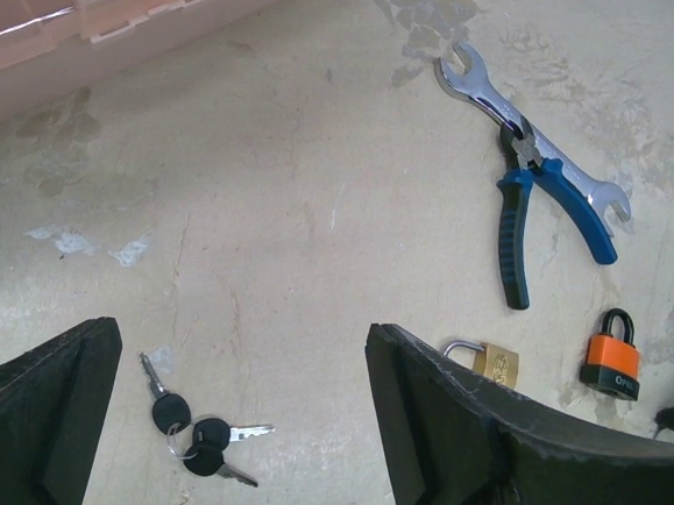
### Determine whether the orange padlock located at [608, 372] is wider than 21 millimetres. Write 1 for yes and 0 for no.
1

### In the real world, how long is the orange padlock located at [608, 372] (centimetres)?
Best guess, 7.0 centimetres.

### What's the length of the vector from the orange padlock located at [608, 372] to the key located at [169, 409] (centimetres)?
Around 34.3 centimetres, point to point.

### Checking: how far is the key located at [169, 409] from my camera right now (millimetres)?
Around 309 millimetres.

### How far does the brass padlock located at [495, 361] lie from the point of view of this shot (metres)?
Roughly 0.376 metres from the viewpoint.

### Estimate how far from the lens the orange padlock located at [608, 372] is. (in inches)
15.5 inches.

